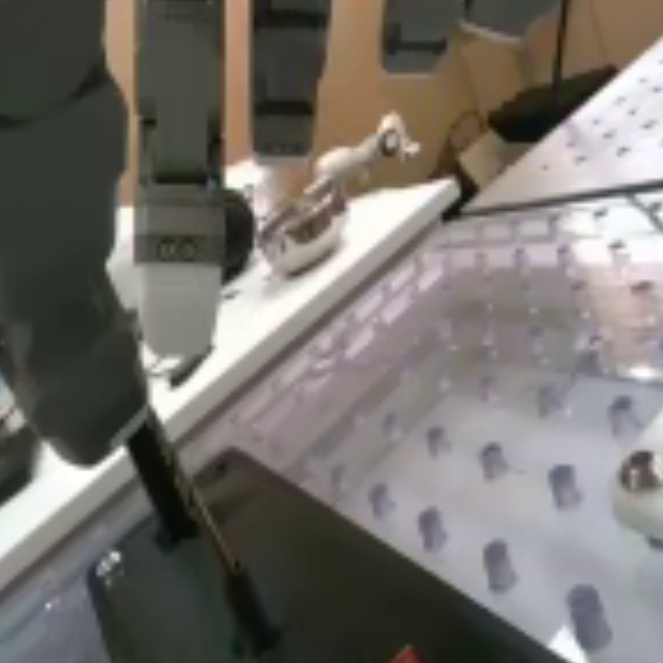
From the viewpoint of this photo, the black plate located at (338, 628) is 14.7 cm away.
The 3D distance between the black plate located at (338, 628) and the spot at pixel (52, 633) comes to 13.8 cm.
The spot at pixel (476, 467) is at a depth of 18.6 cm.
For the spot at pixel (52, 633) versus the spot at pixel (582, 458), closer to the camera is the spot at pixel (582, 458).
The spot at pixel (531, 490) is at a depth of 16.7 cm.
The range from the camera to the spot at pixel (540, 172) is 36.6 cm.
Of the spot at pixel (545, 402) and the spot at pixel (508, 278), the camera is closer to the spot at pixel (545, 402).
